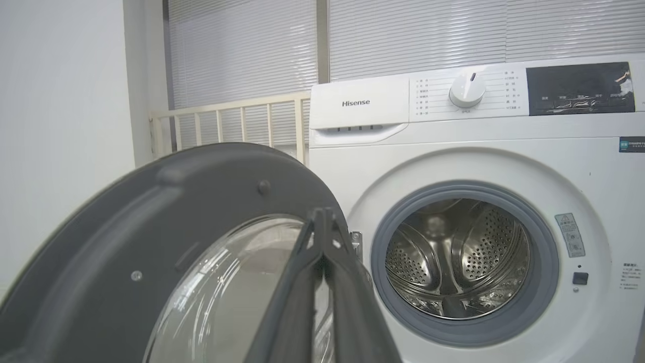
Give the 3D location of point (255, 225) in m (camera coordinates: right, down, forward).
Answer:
(-0.068, 0.052, 0.248)

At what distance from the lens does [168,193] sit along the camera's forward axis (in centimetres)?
18.2

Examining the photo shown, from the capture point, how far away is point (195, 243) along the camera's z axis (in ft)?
0.635

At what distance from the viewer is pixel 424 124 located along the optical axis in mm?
431

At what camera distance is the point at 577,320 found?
398 millimetres

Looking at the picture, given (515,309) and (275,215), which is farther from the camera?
(515,309)

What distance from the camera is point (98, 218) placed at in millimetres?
155

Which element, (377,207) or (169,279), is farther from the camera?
(377,207)

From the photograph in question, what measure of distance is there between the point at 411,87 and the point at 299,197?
0.300 metres

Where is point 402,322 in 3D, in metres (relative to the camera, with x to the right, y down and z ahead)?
(0.162, 0.299, 0.486)

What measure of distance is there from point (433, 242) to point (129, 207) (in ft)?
2.500

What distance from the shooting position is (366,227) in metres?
0.487

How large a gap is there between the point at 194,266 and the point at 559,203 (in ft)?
1.759

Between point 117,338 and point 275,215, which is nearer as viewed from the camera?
point 117,338

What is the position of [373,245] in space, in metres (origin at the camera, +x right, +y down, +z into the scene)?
(0.102, 0.141, 0.485)

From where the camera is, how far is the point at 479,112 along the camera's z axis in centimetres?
41.2

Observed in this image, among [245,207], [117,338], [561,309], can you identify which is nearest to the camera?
[117,338]

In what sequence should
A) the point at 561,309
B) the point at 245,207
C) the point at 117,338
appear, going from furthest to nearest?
the point at 561,309 → the point at 245,207 → the point at 117,338

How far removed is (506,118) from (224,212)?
0.451 metres

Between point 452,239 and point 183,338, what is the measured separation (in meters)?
0.722

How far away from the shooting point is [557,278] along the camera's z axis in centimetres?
40.2

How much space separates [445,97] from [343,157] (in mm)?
209

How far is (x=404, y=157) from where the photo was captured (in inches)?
17.36
